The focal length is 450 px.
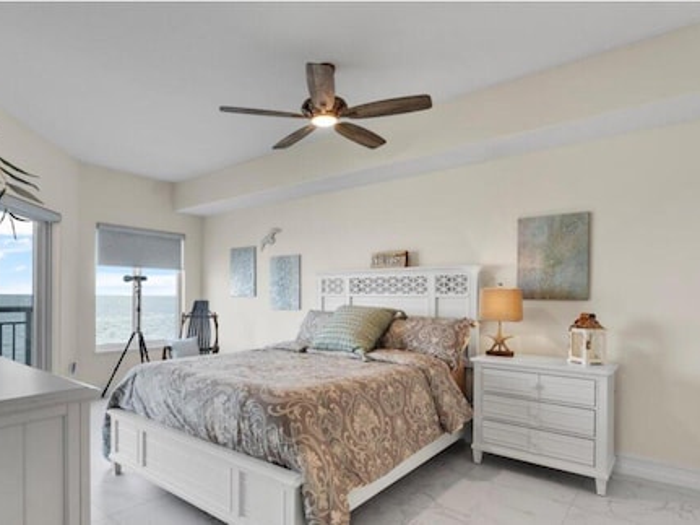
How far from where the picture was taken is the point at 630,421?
3.09 metres

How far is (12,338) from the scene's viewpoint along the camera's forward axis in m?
3.80

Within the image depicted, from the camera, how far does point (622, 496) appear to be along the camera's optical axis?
277cm

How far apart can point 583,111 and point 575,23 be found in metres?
0.56

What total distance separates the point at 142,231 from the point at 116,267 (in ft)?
1.68

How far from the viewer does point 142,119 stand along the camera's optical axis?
3.46 m

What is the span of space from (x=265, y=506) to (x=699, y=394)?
2.65m

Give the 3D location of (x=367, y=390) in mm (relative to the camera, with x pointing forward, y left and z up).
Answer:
(2454, -87, -698)

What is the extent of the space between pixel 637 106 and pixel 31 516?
10.7ft

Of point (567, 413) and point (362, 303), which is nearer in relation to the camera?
point (567, 413)

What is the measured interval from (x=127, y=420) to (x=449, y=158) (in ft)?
9.59

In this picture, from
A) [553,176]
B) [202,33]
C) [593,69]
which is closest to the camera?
[202,33]

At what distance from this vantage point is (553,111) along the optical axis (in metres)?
2.93

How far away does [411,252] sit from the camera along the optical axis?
4043 millimetres

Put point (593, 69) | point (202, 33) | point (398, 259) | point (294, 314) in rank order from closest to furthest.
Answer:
point (202, 33)
point (593, 69)
point (398, 259)
point (294, 314)

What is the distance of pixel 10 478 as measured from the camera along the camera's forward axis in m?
0.92

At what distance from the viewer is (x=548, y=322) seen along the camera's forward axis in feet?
11.1

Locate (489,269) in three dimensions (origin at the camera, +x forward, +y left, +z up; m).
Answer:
(3.63, -1.08, -0.05)

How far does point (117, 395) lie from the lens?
9.20 feet

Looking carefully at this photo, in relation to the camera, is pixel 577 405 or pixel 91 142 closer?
pixel 577 405

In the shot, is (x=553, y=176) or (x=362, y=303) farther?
(x=362, y=303)

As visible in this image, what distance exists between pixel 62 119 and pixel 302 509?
11.0 feet

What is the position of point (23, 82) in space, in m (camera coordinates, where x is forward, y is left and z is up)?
(2.76, 2.13, 1.17)
